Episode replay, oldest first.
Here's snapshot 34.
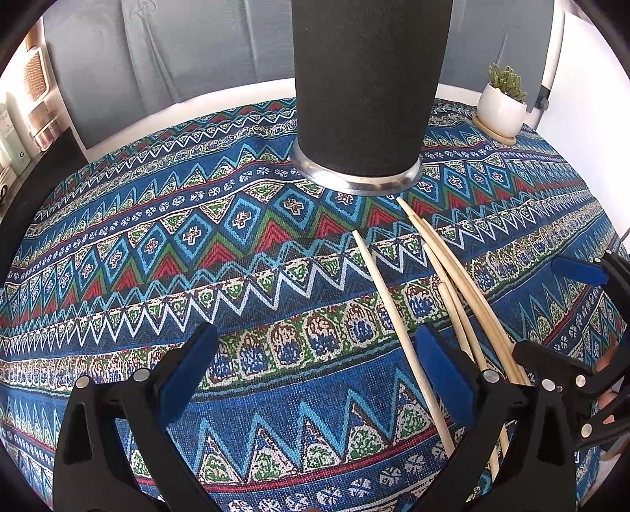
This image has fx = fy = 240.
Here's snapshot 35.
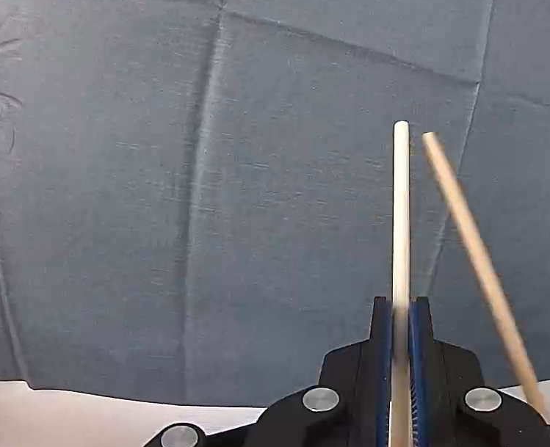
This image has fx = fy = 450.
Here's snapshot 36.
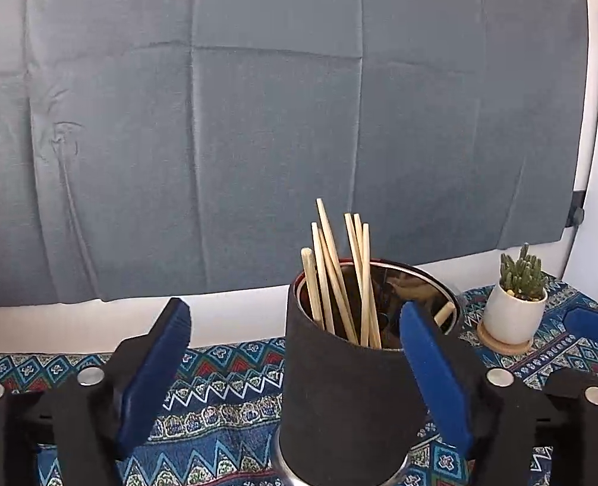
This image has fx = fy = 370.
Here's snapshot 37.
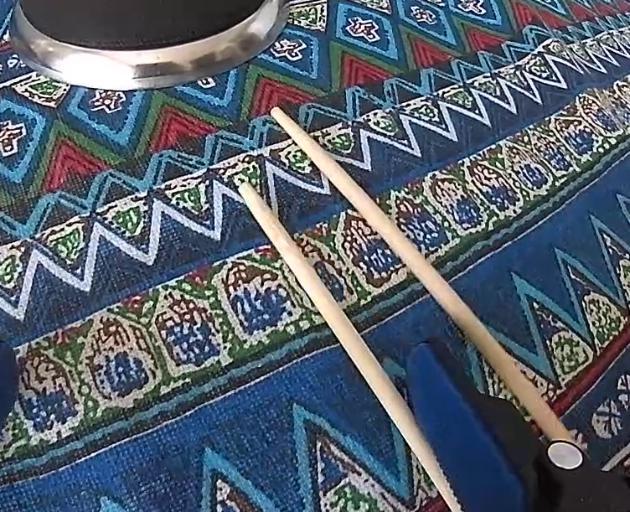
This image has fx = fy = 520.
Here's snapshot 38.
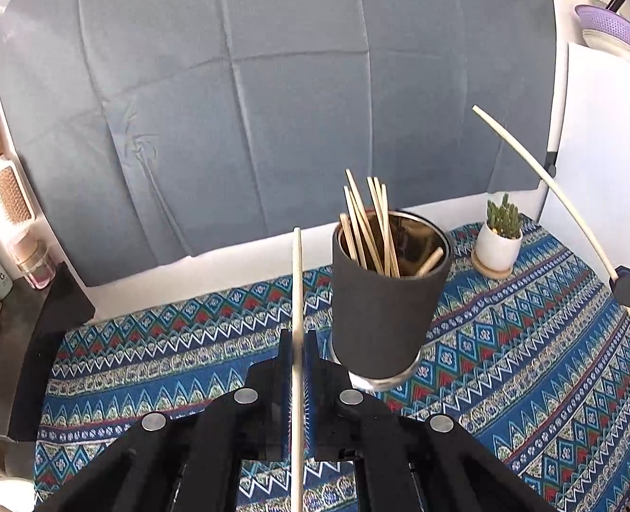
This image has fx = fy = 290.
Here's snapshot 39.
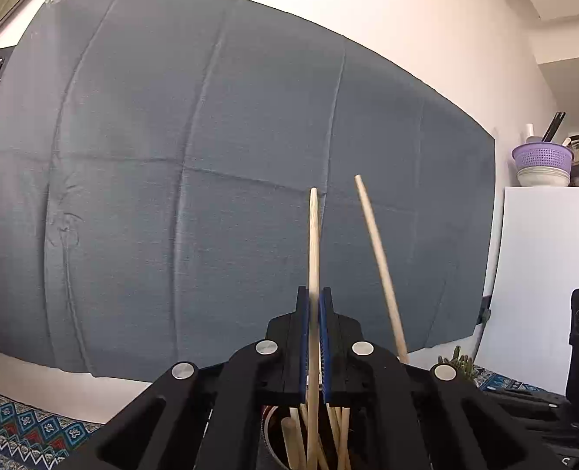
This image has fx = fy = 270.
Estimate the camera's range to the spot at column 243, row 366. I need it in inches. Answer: 2.9 inches.
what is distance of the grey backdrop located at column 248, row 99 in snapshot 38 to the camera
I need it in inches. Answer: 14.6 inches.
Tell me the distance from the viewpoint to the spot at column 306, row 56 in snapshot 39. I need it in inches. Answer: 14.4 inches.
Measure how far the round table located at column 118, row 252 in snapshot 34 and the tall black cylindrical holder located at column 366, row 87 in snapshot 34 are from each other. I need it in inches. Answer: 8.3 inches.
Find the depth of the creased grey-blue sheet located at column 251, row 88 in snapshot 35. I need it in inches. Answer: 11.8 inches.
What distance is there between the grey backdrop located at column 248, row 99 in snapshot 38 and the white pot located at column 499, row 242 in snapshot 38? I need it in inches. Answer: 17.1 inches.
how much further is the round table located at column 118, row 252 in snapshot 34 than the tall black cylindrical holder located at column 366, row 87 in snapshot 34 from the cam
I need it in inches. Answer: 1.3 inches.
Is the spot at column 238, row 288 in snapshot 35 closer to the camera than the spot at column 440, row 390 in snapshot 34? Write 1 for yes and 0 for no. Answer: 0
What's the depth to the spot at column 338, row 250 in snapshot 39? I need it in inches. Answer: 16.3 inches.
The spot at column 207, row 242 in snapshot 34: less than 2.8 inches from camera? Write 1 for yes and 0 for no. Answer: 0
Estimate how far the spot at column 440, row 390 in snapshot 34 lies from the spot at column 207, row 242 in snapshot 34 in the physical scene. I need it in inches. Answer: 6.1 inches.
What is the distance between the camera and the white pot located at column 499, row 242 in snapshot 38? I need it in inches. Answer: 15.6 inches.
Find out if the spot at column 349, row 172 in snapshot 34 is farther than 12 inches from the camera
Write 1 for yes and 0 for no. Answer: 0
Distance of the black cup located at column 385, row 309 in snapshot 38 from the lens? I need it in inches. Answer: 9.1 inches.
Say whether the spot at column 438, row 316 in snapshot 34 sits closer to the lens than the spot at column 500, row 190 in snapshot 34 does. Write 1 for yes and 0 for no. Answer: 1
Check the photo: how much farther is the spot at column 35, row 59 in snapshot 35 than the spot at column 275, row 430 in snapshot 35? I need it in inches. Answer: 7.6 inches.
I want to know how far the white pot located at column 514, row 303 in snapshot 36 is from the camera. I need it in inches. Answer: 14.8 inches.
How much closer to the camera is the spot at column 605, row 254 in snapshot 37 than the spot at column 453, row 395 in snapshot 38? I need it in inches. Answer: 4.9 inches.
